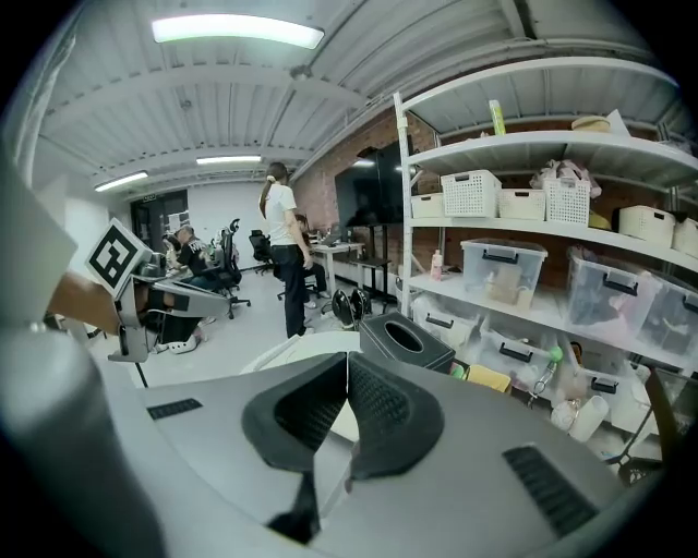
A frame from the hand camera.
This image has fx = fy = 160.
Prompt: From where this photo was taken, how far away is the surface at (299,296), in meters? Just the number.
Response: 1.43

Prompt: Estimate how far from the lens the surface at (319,155) is. Measure in meters. Just the number.
Response: 2.82

Prompt: Tell me the distance from the viewpoint to the surface at (289,197). Measure in meters. Just the number.
Response: 1.19

Prompt: How much larger is the depth of the surface at (275,304) than that of the surface at (425,234), in meters? Just the number.
Response: 0.65

Prompt: In this image, is the surface at (277,302) over 1 m away from the camera? Yes or no?
Response: Yes

Prompt: In this picture, how far from the camera is the surface at (289,137), in meters? Just the number.
Response: 2.57

